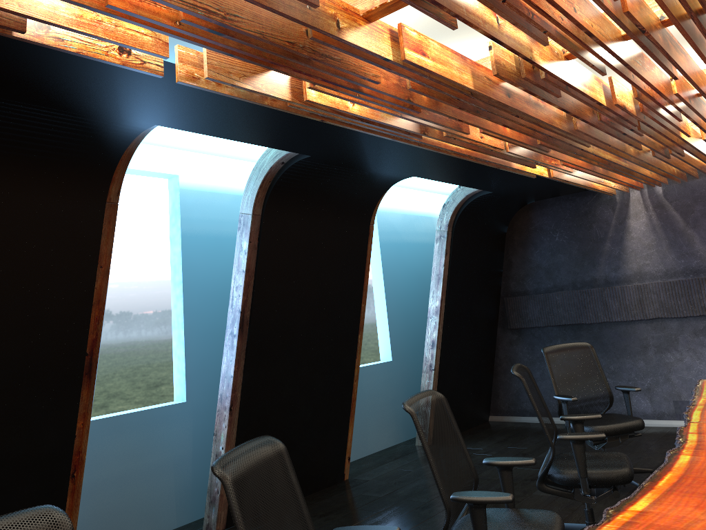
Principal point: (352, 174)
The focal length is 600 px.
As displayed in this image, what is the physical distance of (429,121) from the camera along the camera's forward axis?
13.4ft

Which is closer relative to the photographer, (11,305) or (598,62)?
(598,62)

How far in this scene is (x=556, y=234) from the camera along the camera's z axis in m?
8.61

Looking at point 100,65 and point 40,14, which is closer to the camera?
point 40,14

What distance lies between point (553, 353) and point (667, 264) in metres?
2.82

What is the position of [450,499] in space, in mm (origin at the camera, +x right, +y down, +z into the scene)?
(463, 1545, 2871)

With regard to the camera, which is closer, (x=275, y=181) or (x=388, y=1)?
(x=388, y=1)

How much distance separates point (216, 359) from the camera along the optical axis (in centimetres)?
613

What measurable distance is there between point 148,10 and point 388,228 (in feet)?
22.3

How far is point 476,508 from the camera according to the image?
111 inches

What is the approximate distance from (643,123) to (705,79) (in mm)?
570

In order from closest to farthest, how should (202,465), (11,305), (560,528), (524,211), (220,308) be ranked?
(560,528)
(11,305)
(202,465)
(220,308)
(524,211)

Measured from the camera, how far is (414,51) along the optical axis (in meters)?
3.14

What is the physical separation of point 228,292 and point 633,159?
4.39 meters

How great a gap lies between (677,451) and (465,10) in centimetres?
257

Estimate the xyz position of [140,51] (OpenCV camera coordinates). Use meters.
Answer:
(-0.95, -0.55, 2.69)

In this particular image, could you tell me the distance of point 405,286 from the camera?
890 cm

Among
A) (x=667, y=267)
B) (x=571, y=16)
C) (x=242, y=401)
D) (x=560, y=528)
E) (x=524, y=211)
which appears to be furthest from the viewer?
(x=524, y=211)

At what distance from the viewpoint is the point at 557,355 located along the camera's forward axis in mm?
5791

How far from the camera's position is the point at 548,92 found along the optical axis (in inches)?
149

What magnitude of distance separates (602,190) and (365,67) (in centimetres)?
537

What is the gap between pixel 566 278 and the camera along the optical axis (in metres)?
8.44

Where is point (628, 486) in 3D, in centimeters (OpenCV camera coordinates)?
(242, 274, 532)
